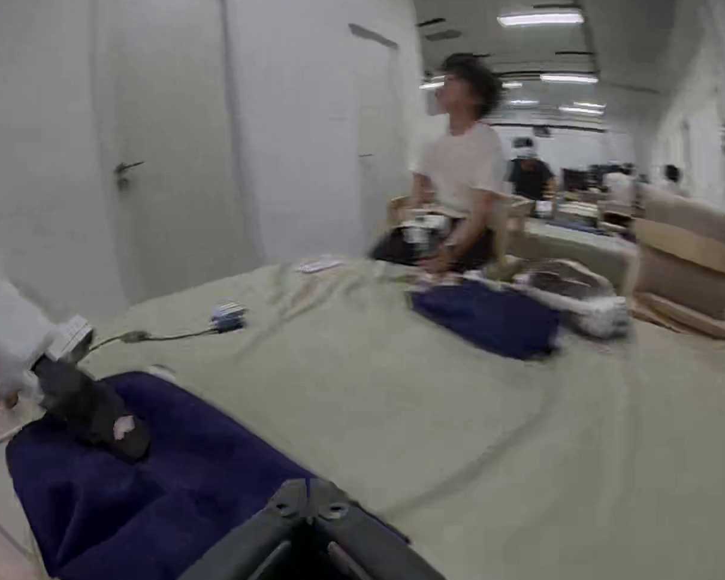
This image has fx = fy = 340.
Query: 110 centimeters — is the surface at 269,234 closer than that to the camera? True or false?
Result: False
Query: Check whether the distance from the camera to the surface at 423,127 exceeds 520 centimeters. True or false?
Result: False
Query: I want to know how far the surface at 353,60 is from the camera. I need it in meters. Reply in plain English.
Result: The z-distance from the camera to the surface at 353,60 is 2.681 meters.
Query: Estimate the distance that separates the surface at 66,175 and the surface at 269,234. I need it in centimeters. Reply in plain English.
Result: The distance from the surface at 66,175 to the surface at 269,234 is 134.3 centimeters.
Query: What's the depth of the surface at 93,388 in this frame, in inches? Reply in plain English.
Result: From where the picture was taken, the surface at 93,388 is about 9.9 inches away.
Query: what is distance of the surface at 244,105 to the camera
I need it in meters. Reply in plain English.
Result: Along the camera's viewing axis, the surface at 244,105 is 1.936 meters out.
